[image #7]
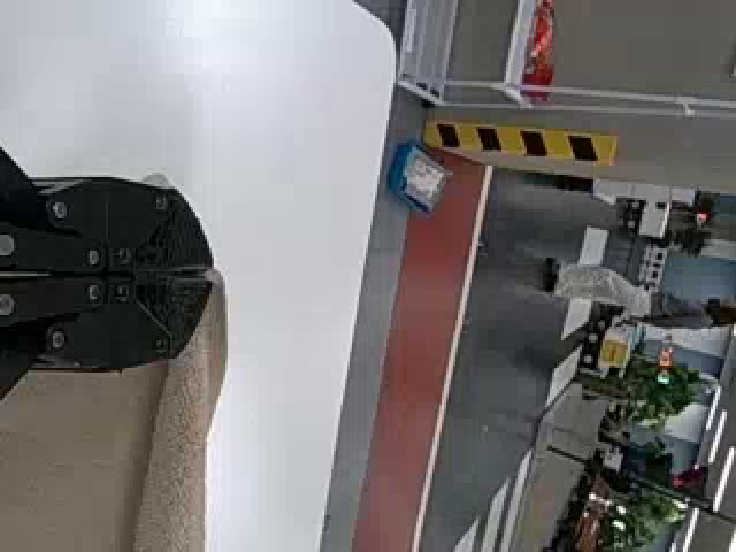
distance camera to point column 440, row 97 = 2.09 m.
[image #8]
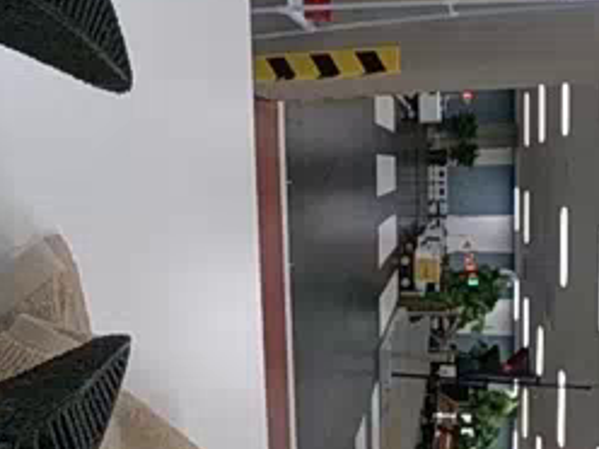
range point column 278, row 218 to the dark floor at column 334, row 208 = 1.41 m.
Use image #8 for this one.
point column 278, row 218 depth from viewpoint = 3.11 m.
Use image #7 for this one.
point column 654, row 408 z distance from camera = 7.89 m.
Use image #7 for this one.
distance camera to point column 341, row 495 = 2.34 m.
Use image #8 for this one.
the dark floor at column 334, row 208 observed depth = 4.45 m.
